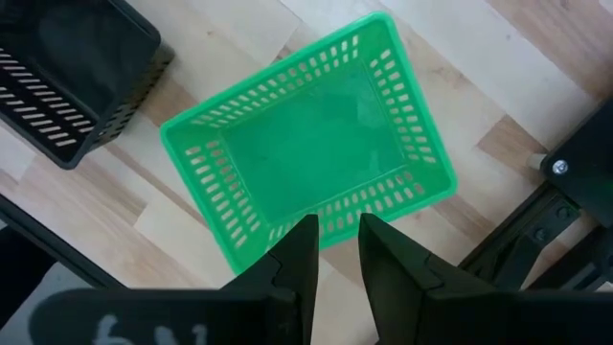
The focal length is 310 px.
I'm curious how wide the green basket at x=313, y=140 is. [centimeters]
Just about 15.0 centimeters.
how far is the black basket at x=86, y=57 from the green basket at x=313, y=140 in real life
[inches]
They're about 7.6 inches apart.
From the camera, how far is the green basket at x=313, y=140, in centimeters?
The depth is 24.5 centimeters.
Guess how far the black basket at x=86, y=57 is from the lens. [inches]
The black basket at x=86, y=57 sits about 9.8 inches away.
